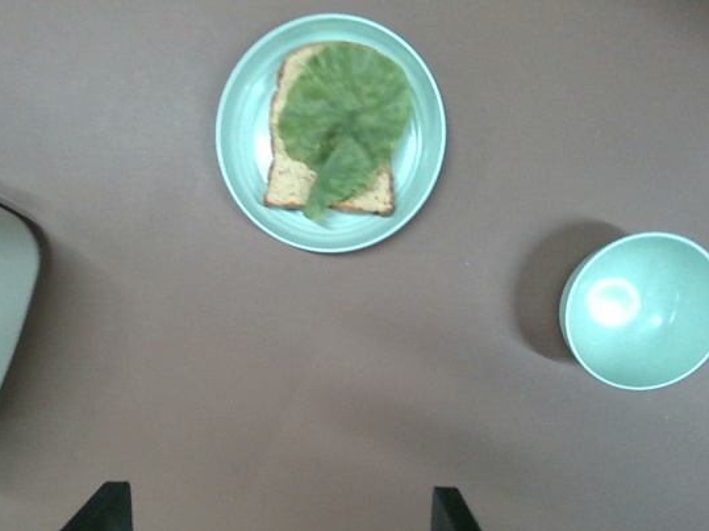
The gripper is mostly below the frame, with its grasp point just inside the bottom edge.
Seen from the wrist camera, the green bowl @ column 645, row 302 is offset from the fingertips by 31.4 cm right.
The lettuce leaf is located 36.3 cm from the end effector's fingertips.
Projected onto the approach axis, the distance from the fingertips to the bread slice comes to 30.1 cm.
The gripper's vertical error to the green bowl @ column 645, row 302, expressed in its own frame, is 5.2 cm up.
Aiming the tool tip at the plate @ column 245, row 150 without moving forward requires 5.3 cm left and 19.0 cm up.
